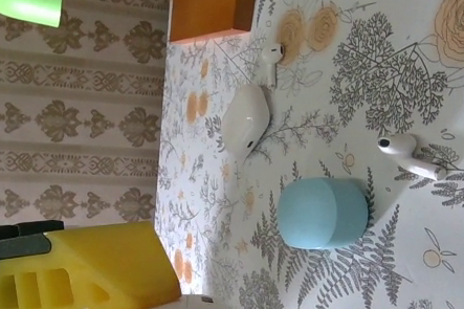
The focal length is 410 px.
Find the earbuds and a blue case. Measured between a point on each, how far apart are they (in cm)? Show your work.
Earbuds: at (398, 147), depth ≈ 18.7 cm
Blue case: at (322, 213), depth ≈ 21.7 cm
Gap in the image plane ≈ 4.0 cm
Depth gap = 21.7 - 18.7 = 3.0 cm
Total distance = √(gap in the image plane² + depth gap²) = √(4.0² + 3.0²) = 5.0 cm
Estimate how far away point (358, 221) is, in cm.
21.4
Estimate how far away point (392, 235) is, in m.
0.20
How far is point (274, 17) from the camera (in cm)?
31.6
